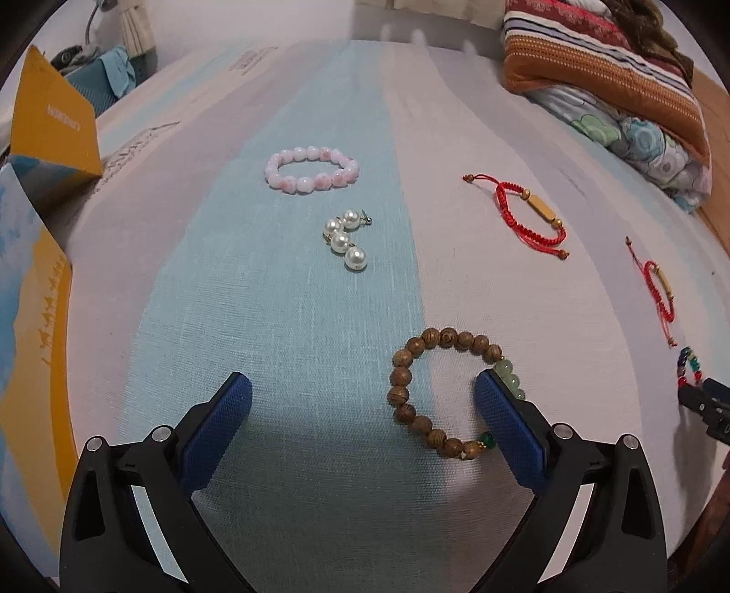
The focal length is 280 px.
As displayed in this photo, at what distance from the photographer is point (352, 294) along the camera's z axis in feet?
0.446

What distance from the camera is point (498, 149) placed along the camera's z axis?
0.263 meters

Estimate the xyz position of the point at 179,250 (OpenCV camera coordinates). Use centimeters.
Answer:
(-11.5, -3.1, 14.7)

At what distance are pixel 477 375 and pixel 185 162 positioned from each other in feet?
1.006

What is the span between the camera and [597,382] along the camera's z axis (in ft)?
0.375

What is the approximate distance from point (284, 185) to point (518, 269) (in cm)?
16.5

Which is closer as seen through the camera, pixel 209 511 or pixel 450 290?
pixel 209 511

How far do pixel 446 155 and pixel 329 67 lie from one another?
480 millimetres

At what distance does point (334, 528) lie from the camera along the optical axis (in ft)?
0.261

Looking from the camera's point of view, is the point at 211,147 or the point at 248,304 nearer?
the point at 248,304

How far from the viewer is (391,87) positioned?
391mm

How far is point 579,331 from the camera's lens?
131 mm

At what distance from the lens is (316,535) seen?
78mm

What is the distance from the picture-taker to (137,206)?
0.175 m

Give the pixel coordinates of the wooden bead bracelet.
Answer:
(449, 394)

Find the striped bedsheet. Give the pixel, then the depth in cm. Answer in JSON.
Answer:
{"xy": [318, 114], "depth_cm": 28.4}

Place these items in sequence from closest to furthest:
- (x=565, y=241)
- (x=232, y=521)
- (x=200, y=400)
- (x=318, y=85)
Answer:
(x=232, y=521) < (x=200, y=400) < (x=565, y=241) < (x=318, y=85)

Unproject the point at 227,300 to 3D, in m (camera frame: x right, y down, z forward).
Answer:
(-0.068, 0.000, 0.130)

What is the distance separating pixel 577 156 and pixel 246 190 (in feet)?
1.636
